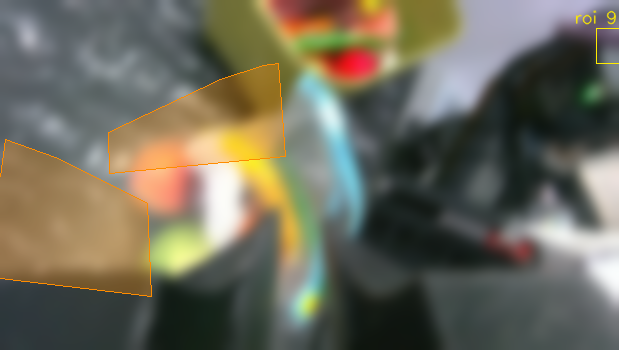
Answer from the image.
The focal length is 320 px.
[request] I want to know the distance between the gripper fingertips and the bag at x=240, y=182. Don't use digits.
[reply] One hundred thirty-two millimetres
